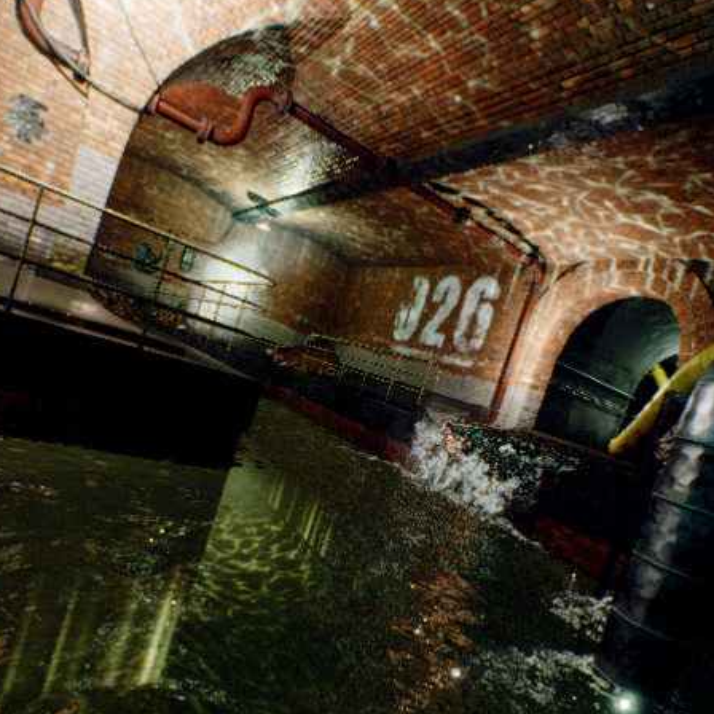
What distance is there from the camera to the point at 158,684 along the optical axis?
6.51 m

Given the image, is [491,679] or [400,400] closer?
[491,679]

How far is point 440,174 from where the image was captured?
9.31 m

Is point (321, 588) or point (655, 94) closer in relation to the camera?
point (655, 94)

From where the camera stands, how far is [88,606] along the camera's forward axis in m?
6.05

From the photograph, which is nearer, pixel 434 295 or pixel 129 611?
pixel 129 611

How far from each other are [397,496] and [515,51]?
8248mm

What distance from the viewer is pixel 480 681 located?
791 centimetres

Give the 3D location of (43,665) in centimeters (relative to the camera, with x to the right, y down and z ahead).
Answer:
(-367, 365, 587)

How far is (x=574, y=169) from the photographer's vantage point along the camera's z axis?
27.4ft

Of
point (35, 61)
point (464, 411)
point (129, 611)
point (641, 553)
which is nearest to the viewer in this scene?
point (641, 553)

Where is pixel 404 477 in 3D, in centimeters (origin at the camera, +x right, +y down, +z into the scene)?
(108, 271, 1107)

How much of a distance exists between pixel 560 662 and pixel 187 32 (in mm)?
10112

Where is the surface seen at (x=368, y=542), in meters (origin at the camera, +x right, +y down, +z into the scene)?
(0.31, 4.33, 11.40)

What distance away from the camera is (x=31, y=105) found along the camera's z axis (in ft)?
23.7

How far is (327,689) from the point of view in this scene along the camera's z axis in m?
8.55

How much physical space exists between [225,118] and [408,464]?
8.36m

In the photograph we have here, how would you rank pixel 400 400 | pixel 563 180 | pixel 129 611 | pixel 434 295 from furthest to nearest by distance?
pixel 434 295 → pixel 400 400 → pixel 563 180 → pixel 129 611

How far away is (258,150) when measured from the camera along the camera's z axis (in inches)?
495

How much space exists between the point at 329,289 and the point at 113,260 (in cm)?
755

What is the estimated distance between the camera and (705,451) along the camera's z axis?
3679 millimetres

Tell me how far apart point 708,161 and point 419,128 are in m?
4.19

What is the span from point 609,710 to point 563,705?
2585 millimetres
